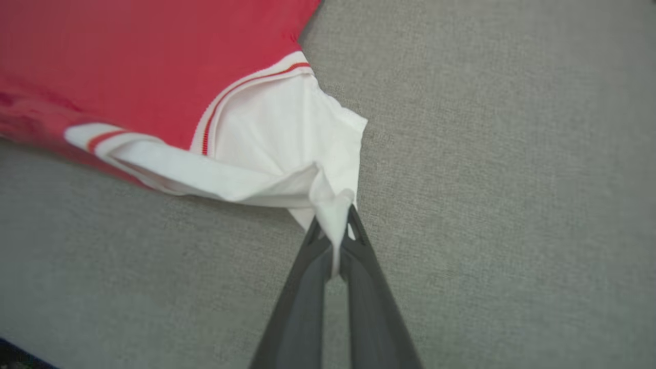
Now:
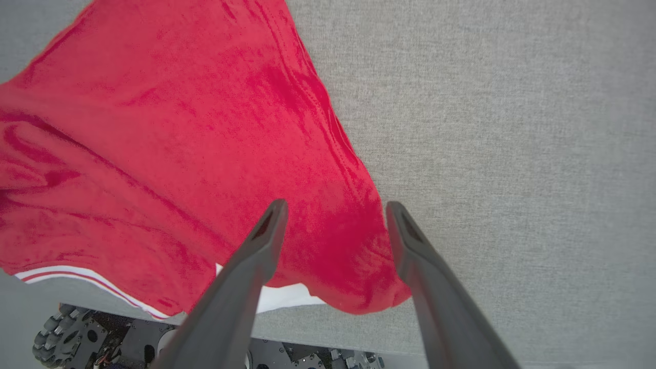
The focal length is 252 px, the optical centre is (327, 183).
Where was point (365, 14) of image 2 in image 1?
[393, 73]
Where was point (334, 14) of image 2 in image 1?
[365, 67]
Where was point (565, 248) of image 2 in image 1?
[584, 356]
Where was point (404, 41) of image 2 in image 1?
[425, 102]
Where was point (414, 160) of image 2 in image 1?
[423, 213]
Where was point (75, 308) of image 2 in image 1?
out of view
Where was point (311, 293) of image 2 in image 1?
moved
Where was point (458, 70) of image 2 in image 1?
[473, 138]
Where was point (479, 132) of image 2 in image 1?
[492, 201]
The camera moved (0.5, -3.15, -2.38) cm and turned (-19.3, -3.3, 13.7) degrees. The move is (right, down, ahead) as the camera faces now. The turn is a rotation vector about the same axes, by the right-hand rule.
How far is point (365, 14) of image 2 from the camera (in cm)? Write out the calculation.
Same point in image 1: (393, 73)
Lens distortion: small
Without the rotation = (393, 73) rotated by (19.3, 3.3, -13.7) degrees = (380, -74)
Parallax in y = -74 - 14 = -88 px
Pixels from centre = -74 - 183 = -257 px
Depth = (focal length · move down - pixels from centre · move ahead) / parallax = (252 · (-3.15) - (-257) · (-2.38)) / (-88) = (-793.8 - 611.66) / (-88) = -1405.46 / (-88) = 16.0 cm
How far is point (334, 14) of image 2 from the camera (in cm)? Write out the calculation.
Same point in image 1: (365, 67)
Lens distortion: small
Without the rotation = (365, 67) rotated by (19.3, 3.3, -13.7) degrees = (344, -72)
Parallax in y = -72 - 14 = -86 px
Pixels from centre = -72 - 183 = -255 px
Depth = (focal length · move down - pixels from centre · move ahead) / parallax = (252 · (-3.15) - (-255) · (-2.38)) / (-86) = (-793.8 - 606.9) / (-86) = -1400.7 / (-86) = 16.3 cm
